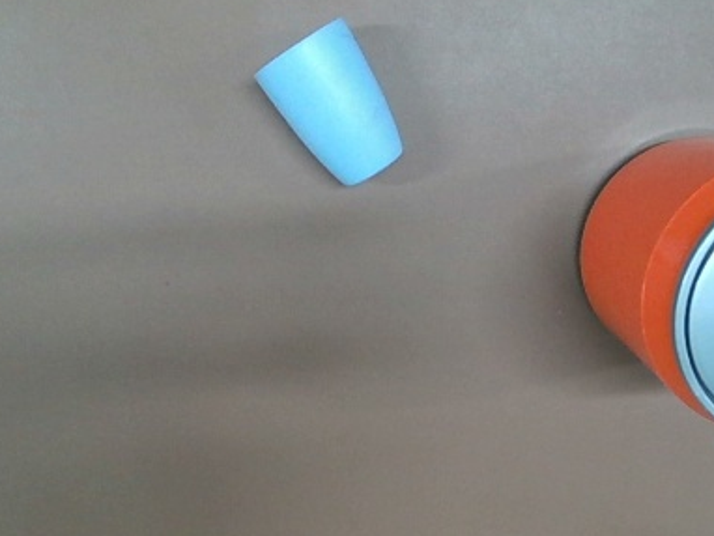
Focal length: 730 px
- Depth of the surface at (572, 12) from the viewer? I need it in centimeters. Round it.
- About 55 cm.
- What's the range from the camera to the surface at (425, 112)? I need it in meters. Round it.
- The camera is 0.57 m from the surface at (425, 112).
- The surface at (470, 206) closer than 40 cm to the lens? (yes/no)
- no
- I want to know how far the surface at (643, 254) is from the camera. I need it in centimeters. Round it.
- The camera is 44 cm from the surface at (643, 254).
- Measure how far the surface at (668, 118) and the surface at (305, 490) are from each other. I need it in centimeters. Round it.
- I'd say 44 cm.
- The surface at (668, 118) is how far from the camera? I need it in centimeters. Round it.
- I'd say 56 cm.
